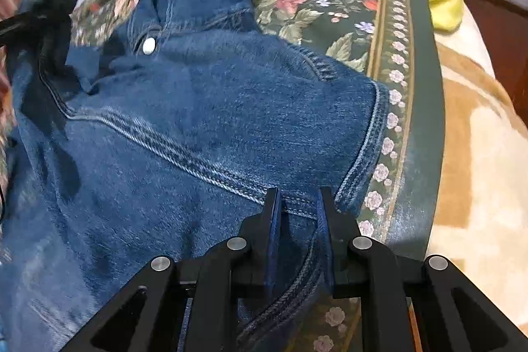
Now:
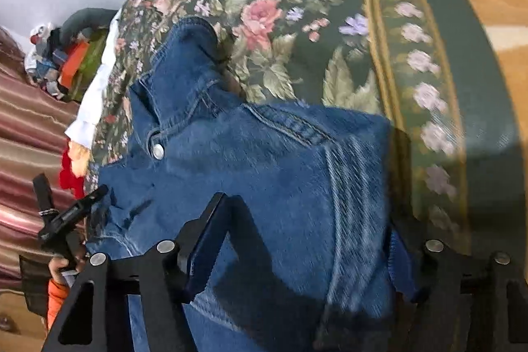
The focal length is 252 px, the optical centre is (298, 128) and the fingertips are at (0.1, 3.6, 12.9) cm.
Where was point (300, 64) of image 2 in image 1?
[315, 32]
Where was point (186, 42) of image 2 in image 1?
out of view
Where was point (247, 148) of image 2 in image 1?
[270, 57]
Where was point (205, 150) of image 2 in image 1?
[229, 48]
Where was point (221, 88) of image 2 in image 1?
[251, 18]
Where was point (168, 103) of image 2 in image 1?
[187, 10]
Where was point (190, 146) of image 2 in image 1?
[206, 43]
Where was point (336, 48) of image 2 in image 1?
[348, 32]
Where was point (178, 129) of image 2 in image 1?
[187, 32]
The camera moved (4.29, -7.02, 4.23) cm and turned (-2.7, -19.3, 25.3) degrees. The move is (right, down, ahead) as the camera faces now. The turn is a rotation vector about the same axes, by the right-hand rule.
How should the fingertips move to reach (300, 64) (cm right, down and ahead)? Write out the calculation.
Same point in image 1: (315, 32)
Lens distortion: too large to triangulate
Estimated depth ~ 16.3 cm
Right of the camera = (x - centre x) * depth / focal length = (300 - 298) * 16.3 / 252 = 0.1 cm
Down from the camera = (y - centre y) * depth / focal length = (64 - 128) * 16.3 / 252 = -4.1 cm
From the fingertips = (right, down, depth) - fingertips = (0.1, -4.1, 16.3) - (0.1, 3.6, 12.9) = (0.0, -7.7, 3.4) cm
Between the fingers? no
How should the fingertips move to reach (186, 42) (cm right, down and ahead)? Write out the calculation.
Same point in image 1: out of view, so can't triangulate
Estimated depth ~ 18.8 cm
Right of the camera ~ -9.5 cm
Down from the camera ~ -7.3 cm
From the fingertips = (right, down, depth) - fingertips = (-9.5, -7.3, 18.8) - (0.1, 3.6, 12.9) = (-9.6, -10.9, 5.9) cm
Between the fingers? no
